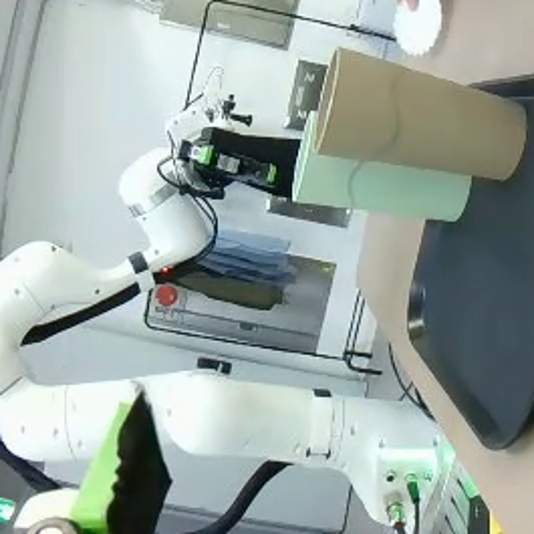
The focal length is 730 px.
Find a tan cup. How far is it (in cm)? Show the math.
Position in the image: (387, 111)
Edge pixels: (411, 166), (433, 78)
Size in the image = √((433 − 411)² + (166 − 78)²) = 91 px
Actual size ≈ 6.9 cm
Depth = focal length × actual size ÷ size in the image = 730 × 6.9 ÷ 91 = 55.4 cm
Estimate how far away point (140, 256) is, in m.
1.137
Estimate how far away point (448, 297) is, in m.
0.663
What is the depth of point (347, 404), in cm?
100.7
